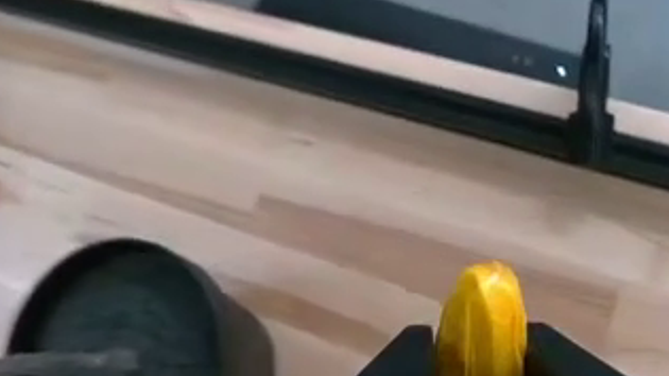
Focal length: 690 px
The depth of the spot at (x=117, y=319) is 14.2 inches.
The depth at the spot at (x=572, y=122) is 14.4 inches.
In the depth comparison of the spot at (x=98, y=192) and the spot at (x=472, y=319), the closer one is the spot at (x=472, y=319).
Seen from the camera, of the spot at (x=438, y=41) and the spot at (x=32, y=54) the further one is the spot at (x=438, y=41).
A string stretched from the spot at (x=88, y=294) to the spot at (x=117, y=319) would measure 0.9 inches.
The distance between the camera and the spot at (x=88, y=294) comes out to 14.6 inches.
